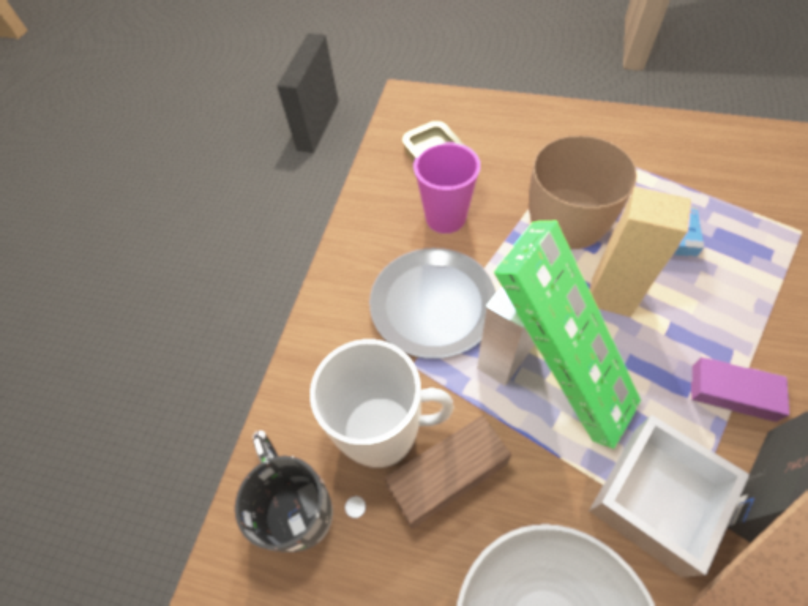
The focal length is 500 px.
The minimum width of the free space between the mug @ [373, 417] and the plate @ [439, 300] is 5 centimeters.
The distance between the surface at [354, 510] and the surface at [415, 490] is 7 centimeters.
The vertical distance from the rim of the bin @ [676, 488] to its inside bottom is 4 centimeters.
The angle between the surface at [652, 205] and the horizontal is 0°.
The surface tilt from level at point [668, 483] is 0°.
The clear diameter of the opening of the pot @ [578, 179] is 11 centimeters.
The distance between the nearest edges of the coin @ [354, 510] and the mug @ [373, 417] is 3 centimeters.
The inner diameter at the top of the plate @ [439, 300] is 14 centimeters.
